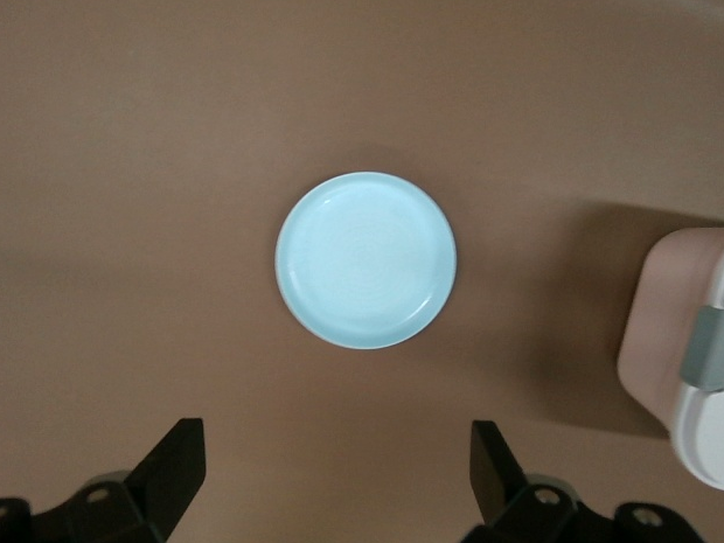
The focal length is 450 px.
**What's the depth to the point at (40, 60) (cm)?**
45.5 centimeters

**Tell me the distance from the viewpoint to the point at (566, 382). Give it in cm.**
51.3 centimeters

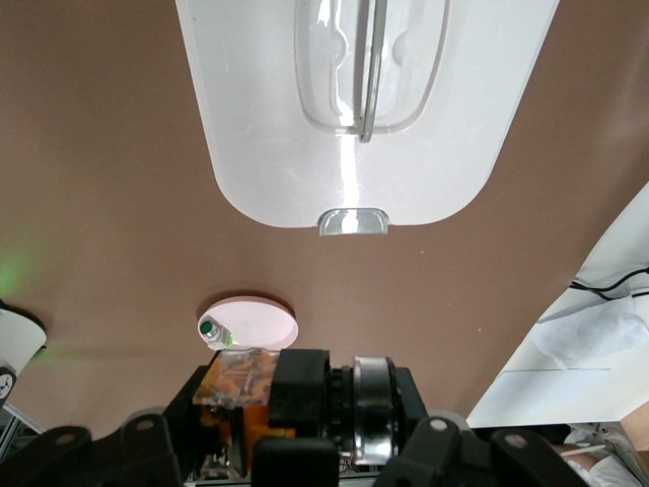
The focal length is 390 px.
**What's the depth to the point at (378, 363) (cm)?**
13.6 centimeters

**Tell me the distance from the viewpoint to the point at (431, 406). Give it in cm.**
110.8 centimeters

